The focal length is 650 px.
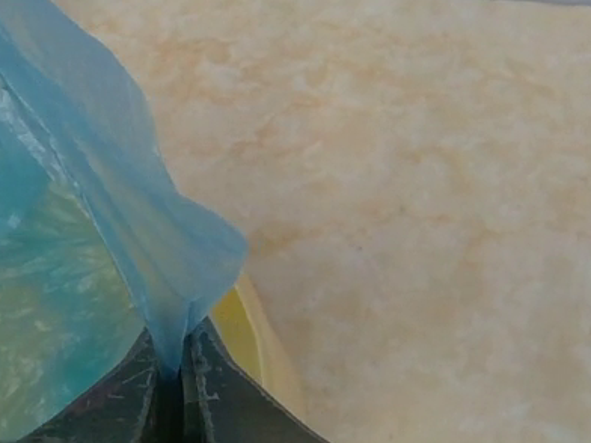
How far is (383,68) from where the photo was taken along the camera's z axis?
58.8cm

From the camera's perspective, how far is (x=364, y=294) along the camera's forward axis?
0.527 meters

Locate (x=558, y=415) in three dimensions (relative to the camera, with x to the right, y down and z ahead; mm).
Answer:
(181, 135, 483)

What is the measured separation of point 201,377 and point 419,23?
0.550 m

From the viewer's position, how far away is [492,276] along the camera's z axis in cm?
51.9

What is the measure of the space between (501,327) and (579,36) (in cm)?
25.2

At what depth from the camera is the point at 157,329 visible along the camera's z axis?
0.121 metres

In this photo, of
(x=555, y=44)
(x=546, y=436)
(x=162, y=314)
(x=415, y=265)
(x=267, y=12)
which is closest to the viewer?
(x=162, y=314)

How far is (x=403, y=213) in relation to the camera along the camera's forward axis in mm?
544

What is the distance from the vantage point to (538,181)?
0.538 m

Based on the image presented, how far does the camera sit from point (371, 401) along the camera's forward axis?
50.1 cm

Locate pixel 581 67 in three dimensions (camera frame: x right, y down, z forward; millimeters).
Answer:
(227, -125, 564)

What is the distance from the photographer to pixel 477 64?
57.7 cm

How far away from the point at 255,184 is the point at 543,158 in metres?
0.229

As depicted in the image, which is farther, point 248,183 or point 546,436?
point 248,183

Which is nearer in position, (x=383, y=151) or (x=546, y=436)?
(x=546, y=436)

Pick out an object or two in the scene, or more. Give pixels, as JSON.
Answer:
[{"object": "bin", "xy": [260, 329]}]

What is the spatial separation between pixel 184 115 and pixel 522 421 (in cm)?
37.4
